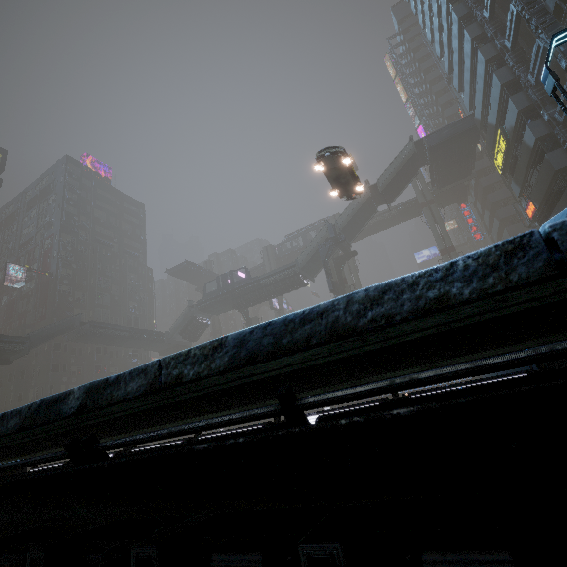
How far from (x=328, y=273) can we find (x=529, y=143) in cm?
2188

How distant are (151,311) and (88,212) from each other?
21.7 meters

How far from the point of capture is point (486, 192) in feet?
165

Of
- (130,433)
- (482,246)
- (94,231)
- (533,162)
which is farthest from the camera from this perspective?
(482,246)

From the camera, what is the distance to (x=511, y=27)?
24.2m

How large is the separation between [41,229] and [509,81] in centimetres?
6691

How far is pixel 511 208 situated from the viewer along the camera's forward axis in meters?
45.9

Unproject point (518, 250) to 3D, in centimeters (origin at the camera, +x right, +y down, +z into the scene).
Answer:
(55, -8, 74)

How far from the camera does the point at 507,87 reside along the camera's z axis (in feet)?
85.8

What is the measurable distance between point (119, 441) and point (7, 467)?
164 centimetres

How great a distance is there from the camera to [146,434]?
7.68 ft

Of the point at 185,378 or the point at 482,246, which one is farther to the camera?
the point at 482,246

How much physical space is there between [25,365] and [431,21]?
2725 inches

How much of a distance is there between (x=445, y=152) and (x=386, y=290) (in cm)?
4679

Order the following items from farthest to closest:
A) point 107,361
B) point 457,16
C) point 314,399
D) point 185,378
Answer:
1. point 107,361
2. point 457,16
3. point 314,399
4. point 185,378

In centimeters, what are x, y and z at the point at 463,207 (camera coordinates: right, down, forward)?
(3420, -1422, 6003)

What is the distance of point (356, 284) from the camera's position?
5508 cm

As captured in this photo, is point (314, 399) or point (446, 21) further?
point (446, 21)

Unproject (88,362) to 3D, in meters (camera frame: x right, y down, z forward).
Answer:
(-30.14, 12.22, 48.78)

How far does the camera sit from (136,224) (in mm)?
68848

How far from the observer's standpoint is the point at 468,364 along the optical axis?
58.8 inches

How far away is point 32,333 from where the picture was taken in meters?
35.0

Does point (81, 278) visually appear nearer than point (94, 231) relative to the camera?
Yes
